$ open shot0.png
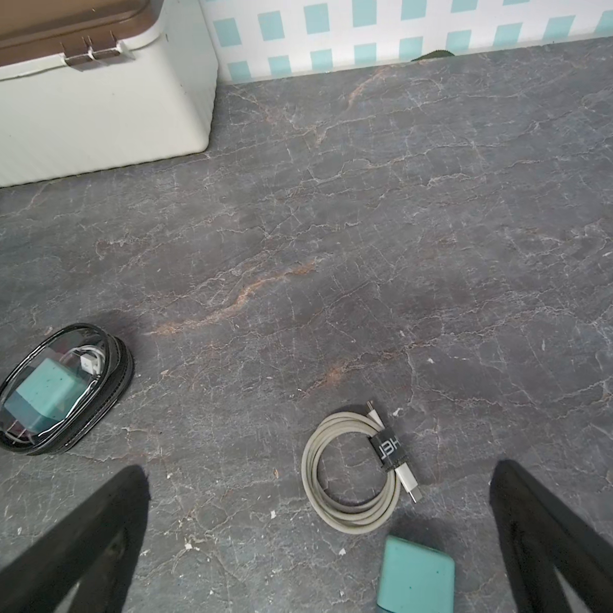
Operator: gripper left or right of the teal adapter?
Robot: left
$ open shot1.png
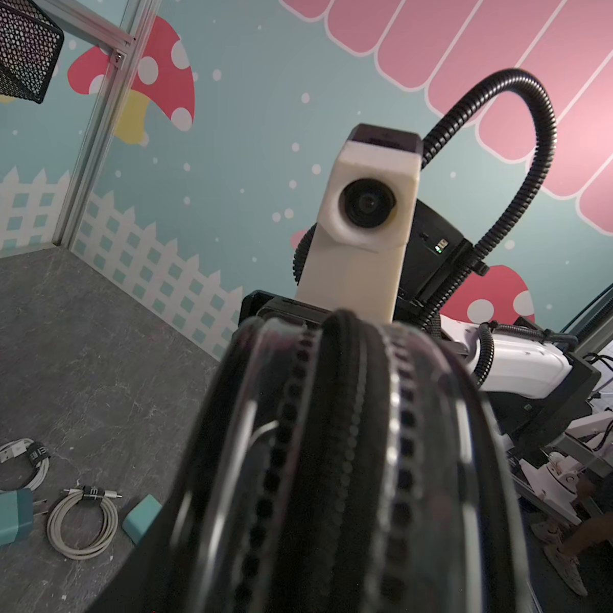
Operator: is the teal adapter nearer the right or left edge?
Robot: left
